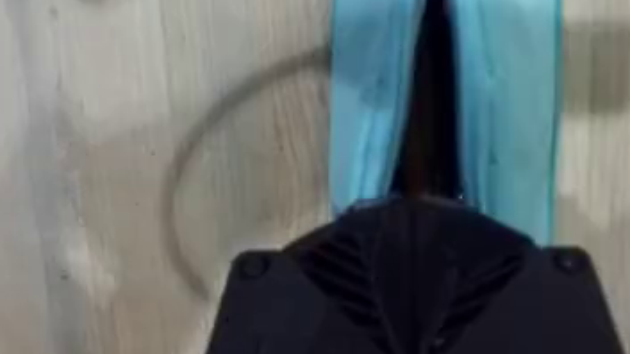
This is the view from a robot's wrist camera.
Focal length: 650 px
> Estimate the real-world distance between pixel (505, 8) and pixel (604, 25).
~0.088m
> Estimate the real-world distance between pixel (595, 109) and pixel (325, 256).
~0.160m
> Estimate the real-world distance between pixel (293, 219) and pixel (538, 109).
~0.132m
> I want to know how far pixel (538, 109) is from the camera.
Around 0.203m.
